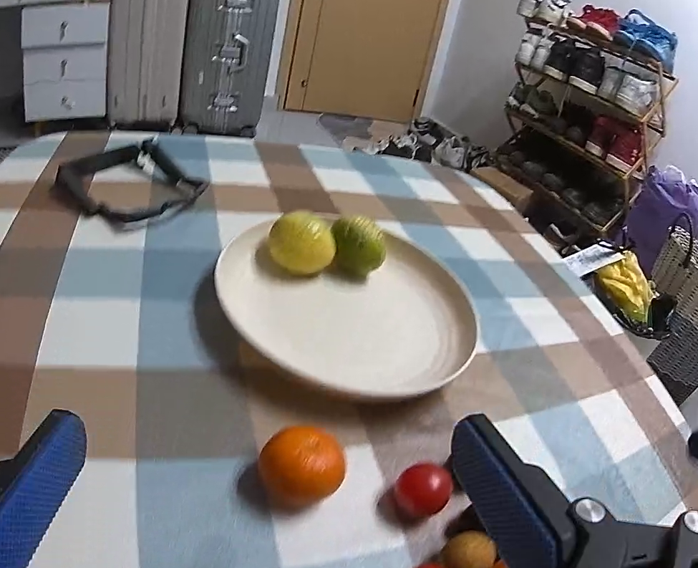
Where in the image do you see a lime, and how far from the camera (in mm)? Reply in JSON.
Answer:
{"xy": [360, 245], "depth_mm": 354}

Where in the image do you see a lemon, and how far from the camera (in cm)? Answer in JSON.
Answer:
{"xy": [301, 245], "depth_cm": 33.2}

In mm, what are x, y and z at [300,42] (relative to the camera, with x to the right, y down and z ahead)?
(-212, -1286, 2096)

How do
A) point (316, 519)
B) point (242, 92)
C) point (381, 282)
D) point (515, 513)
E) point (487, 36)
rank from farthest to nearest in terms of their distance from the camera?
point (487, 36) > point (242, 92) > point (381, 282) > point (316, 519) > point (515, 513)

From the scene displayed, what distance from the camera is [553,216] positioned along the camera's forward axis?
168.0cm

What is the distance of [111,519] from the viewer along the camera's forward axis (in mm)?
165

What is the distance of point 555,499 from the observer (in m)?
0.074

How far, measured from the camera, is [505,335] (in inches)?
14.73

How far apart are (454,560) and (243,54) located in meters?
1.770

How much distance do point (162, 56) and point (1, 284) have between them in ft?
5.003

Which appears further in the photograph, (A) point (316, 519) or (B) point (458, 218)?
(B) point (458, 218)

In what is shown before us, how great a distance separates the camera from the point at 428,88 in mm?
2585

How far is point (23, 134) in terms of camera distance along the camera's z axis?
1.385 m

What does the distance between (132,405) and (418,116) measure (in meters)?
2.779

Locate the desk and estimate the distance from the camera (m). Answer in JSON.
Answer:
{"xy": [78, 297], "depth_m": 0.272}

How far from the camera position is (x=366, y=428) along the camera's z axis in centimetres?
25.7

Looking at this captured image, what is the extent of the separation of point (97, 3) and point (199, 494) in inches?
67.26

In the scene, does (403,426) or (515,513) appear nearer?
(515,513)

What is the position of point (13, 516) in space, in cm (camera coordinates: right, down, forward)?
(-6.1, 4.5, 5.6)

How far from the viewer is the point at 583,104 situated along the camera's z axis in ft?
5.180
